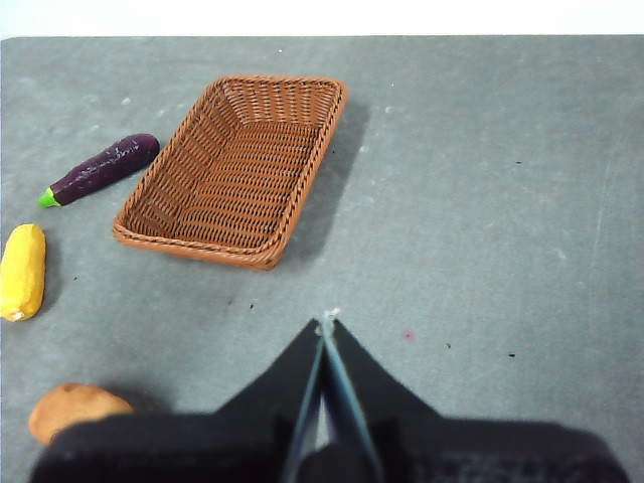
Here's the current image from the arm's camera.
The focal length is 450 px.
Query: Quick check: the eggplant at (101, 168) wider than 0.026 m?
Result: yes
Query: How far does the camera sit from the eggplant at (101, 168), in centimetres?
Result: 58
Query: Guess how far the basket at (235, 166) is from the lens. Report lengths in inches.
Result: 23
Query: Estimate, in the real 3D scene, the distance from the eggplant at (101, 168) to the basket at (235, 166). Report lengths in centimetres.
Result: 17
